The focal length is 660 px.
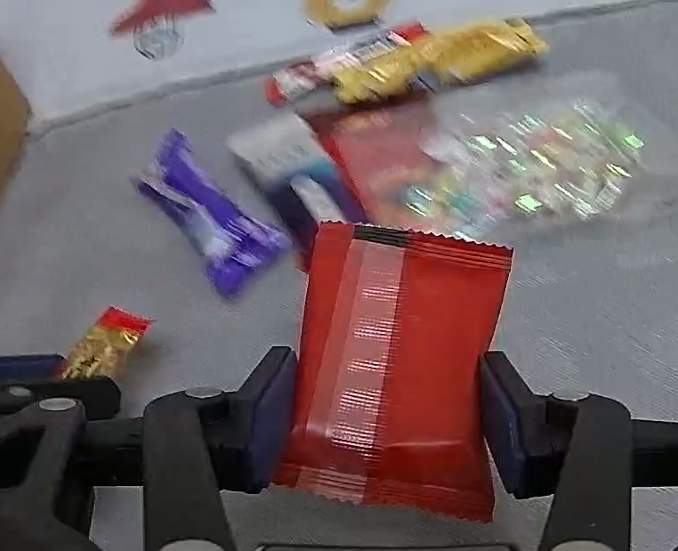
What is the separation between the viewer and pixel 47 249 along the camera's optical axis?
342 millimetres

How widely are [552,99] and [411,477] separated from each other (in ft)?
0.820

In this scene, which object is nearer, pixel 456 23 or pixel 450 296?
pixel 450 296

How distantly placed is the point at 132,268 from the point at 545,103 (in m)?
0.222

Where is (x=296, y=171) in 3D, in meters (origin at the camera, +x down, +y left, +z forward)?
(-0.048, 0.020, 0.307)

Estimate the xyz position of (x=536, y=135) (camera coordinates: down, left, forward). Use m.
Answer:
(-0.065, -0.092, 0.298)

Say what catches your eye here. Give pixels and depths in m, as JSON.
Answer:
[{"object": "red snack packet", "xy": [395, 359], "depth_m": 0.132}]

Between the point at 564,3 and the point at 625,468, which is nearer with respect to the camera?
the point at 625,468

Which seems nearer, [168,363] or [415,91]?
[168,363]

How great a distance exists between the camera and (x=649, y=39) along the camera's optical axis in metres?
0.334

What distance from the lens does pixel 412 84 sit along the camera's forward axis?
34.8 centimetres

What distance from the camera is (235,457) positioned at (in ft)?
0.313

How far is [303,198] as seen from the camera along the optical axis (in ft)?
0.953

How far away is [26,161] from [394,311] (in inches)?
14.33

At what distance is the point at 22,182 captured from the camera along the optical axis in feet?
1.289

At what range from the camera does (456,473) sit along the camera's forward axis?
4.97 inches

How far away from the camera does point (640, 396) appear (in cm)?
20.6

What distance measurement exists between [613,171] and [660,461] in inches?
8.48
